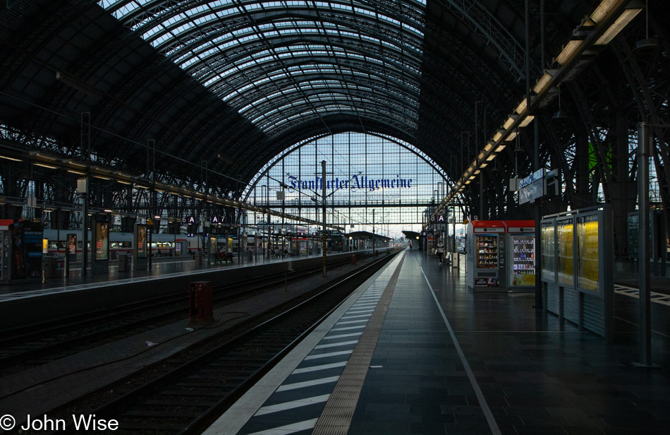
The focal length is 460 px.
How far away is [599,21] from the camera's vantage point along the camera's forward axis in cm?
869

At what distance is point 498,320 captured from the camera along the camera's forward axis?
1123cm

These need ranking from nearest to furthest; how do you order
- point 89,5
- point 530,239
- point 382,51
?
point 530,239, point 89,5, point 382,51

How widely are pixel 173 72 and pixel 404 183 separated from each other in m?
44.9

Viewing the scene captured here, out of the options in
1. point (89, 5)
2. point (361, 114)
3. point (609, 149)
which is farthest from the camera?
point (361, 114)

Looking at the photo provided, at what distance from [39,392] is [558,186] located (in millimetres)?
11348

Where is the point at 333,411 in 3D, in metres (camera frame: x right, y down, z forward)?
(-0.02, 2.18, 5.21)

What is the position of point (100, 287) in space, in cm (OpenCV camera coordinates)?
(-870, 258, 1716)

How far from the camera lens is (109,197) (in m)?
51.3

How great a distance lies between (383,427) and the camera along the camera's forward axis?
473cm

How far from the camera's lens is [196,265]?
114 feet

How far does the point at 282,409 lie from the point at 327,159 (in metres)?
74.5

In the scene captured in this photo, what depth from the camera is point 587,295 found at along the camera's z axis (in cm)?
977

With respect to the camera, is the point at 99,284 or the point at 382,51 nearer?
the point at 99,284

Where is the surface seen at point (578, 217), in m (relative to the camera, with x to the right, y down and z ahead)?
(5.17, 0.01, 9.80)

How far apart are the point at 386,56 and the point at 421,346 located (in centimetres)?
3606

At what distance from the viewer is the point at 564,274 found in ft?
35.6

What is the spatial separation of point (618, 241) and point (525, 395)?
22799 millimetres

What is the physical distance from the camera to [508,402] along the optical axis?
542 centimetres

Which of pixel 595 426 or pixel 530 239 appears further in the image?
pixel 530 239

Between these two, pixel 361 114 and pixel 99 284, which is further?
pixel 361 114

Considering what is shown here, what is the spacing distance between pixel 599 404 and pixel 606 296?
3.90 metres

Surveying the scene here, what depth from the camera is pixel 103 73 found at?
129 feet
